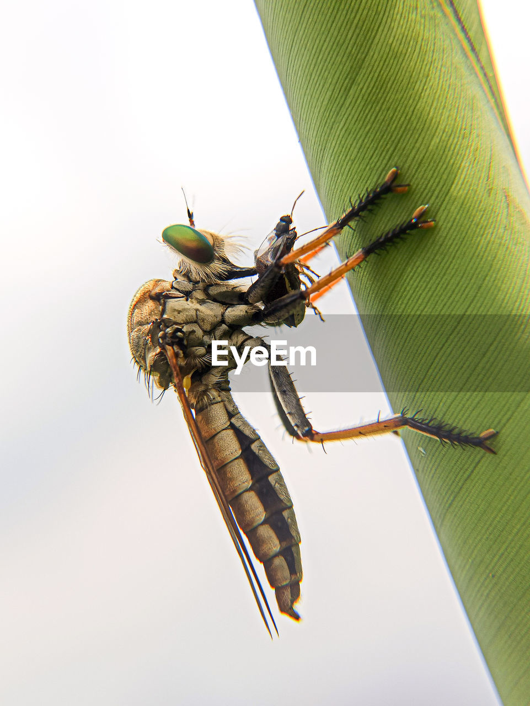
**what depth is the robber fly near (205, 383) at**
3.3cm

